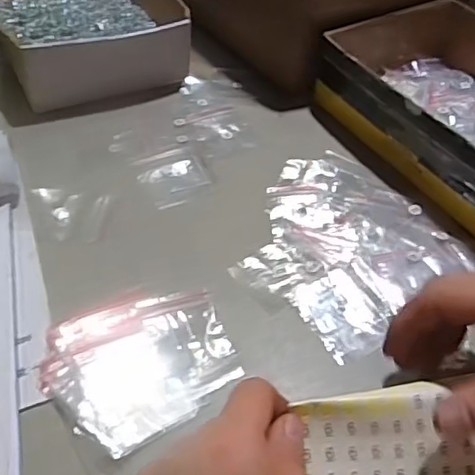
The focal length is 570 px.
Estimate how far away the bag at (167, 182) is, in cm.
47.2
